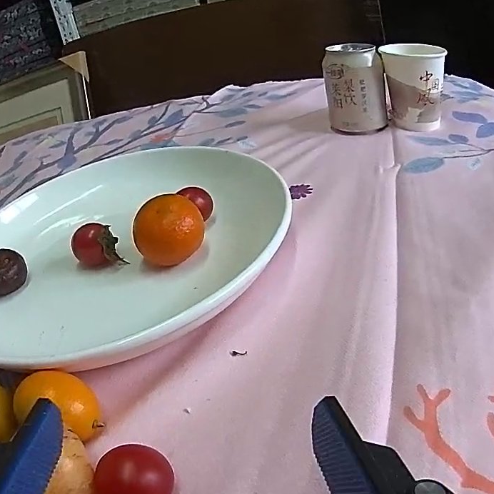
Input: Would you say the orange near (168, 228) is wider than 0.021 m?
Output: Yes.
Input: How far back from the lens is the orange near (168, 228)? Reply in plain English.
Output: In this image, the depth of the orange near (168, 228) is roughly 0.260 m.
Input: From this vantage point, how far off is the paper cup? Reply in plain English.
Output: The estimated depth of the paper cup from the camera is 0.341 m.
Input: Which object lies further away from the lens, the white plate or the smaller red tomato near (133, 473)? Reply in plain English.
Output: Seen from the camera, of the white plate and the smaller red tomato near (133, 473) the further one is the white plate.
